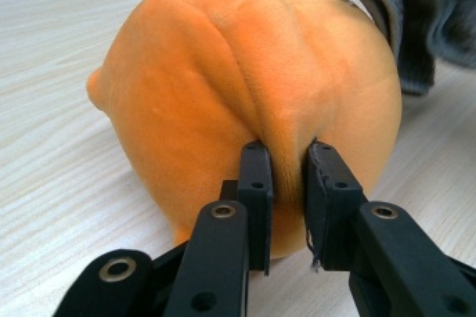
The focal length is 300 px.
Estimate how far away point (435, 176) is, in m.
0.187
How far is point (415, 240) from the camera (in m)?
0.060
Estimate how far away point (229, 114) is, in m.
0.098
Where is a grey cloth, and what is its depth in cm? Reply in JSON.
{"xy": [461, 24], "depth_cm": 15.3}
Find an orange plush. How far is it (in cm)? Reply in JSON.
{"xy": [242, 64], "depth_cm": 9.0}
